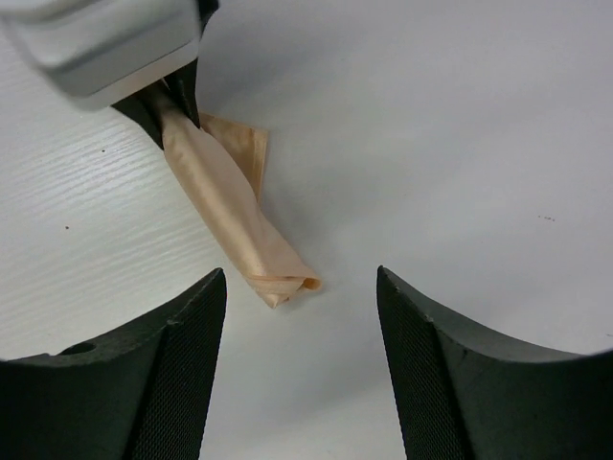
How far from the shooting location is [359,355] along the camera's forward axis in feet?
0.88

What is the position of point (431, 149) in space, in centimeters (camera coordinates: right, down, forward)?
(9.5, -6.1, 28.1)

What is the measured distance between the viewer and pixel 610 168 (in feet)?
0.98

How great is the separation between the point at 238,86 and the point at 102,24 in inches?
7.44

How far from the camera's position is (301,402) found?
0.862 feet

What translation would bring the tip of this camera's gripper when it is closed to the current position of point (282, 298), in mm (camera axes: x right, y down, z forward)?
(-13, 23, 94)

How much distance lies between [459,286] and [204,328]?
220 millimetres

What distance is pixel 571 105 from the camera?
29.6cm

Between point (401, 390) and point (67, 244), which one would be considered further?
point (67, 244)

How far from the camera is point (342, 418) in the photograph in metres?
0.27

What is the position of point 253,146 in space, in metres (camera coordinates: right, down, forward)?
(-0.036, -0.060, 0.264)

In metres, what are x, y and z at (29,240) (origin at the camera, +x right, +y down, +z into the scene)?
(-0.183, 0.006, 0.246)

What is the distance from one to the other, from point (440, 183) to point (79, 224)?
0.26 meters

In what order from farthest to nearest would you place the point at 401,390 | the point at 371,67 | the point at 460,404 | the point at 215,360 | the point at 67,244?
the point at 371,67 > the point at 67,244 > the point at 215,360 > the point at 401,390 > the point at 460,404

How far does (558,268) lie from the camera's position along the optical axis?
0.29 metres

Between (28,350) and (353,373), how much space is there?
0.22 m

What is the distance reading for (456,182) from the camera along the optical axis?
0.926ft

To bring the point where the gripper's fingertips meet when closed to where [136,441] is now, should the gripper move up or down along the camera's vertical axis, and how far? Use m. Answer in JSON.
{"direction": "down", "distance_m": 0.020}

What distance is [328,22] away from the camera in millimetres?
275

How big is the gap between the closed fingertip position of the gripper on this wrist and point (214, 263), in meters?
0.13

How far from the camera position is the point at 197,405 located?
0.11 metres

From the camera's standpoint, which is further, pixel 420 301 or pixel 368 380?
pixel 368 380

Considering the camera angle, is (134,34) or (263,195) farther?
(263,195)

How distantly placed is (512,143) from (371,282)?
15.6cm

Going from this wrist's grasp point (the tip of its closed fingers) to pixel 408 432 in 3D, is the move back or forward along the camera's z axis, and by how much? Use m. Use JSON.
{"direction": "back", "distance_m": 0.044}

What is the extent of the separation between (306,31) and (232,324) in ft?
0.71

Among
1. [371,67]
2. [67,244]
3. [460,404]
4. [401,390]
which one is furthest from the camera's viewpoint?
[371,67]
